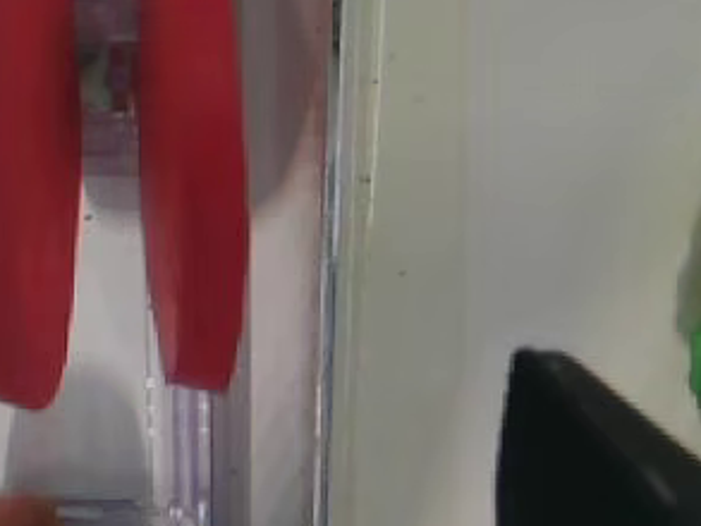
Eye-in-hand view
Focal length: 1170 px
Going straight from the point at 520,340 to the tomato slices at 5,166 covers 141 mm.
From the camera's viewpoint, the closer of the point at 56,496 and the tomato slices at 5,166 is the tomato slices at 5,166.
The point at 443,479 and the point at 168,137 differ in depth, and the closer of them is the point at 168,137.
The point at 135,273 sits 240 mm from the camera.
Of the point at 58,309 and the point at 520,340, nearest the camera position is the point at 58,309.
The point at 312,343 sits 250 mm from the camera.
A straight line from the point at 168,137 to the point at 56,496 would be 138 mm long.
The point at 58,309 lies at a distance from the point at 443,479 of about 119 mm.
